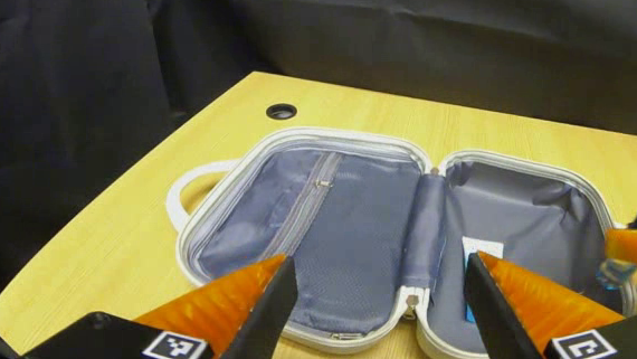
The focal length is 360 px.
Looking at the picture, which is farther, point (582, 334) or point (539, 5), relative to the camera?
point (539, 5)

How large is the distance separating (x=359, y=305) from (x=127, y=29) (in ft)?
2.371

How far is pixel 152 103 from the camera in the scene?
0.745 meters

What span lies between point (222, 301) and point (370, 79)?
593 mm

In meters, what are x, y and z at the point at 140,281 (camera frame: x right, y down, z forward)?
(-0.184, 0.125, 0.318)

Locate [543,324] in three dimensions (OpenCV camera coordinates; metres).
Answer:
(0.064, 0.055, 0.085)

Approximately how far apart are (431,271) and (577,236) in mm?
211

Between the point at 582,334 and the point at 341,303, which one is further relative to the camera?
the point at 341,303

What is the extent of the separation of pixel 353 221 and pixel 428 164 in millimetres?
114

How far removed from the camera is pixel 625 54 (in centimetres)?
40.6

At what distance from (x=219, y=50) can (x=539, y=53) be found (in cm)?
64.6

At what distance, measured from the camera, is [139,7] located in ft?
1.977

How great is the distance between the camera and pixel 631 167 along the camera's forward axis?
44.6cm

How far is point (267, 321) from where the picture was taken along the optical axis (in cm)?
12.1

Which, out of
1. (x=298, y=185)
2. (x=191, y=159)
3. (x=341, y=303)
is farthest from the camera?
(x=191, y=159)

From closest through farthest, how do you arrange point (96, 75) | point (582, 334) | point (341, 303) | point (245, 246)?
1. point (582, 334)
2. point (341, 303)
3. point (245, 246)
4. point (96, 75)

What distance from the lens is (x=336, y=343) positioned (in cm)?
22.7

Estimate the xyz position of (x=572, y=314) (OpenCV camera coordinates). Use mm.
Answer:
(76, 55, 85)

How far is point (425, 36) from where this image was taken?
1.755ft

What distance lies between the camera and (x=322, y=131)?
43.0 centimetres

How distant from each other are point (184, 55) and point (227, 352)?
2.575ft

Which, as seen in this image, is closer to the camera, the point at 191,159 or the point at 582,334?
the point at 582,334

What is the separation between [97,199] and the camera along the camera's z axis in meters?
0.402
